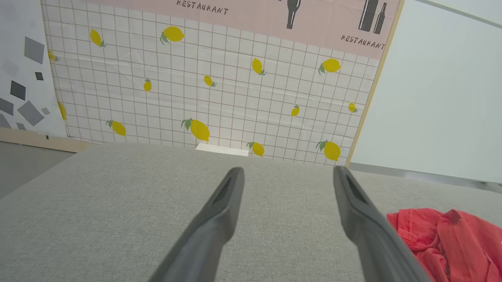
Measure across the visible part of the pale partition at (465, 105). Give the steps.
True span ≈ 76.1 cm
Endpoints: (442, 174), (494, 26)
Span in pixels = sqrt((494 - 442)^2 + (174 - 26)^2) = 157 px
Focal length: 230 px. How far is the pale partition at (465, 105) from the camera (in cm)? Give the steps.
Depth = focal length * true span / span in pixels = 230 * 76.1 / 157 = 111.5 cm
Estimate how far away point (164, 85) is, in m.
0.873
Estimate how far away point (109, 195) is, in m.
0.310
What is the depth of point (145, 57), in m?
0.824
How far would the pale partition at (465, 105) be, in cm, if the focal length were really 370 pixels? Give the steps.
Depth = focal length * true span / span in pixels = 370 * 76.1 / 157 = 179.3 cm
